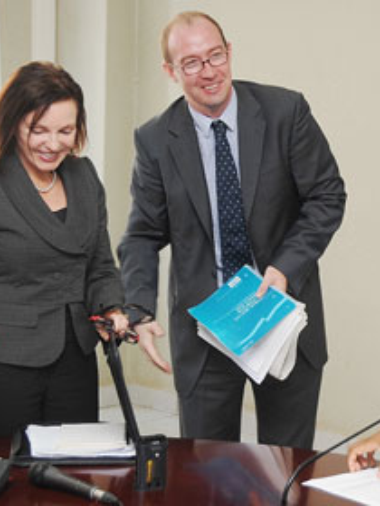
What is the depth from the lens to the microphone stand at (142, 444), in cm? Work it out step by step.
Edge pixels: (111, 320), (156, 491)
Real span across the line of sight ≈ 34.6 cm
Apparent span = √((156 − 111)² + (491 − 320)²) = 177 px
Focal length ≈ 970 px
Distance = focal length × real span / apparent span = 970 × 34.6 / 177 = 189.6 cm
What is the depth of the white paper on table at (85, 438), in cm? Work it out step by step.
Edge pixels: (28, 444), (133, 443)
Real span across the line of sight ≈ 23.1 cm
Apparent span = √((133 − 28)² + (444 − 443)²) = 105 px
Distance = focal length × real span / apparent span = 970 × 23.1 / 105 = 213.4 cm
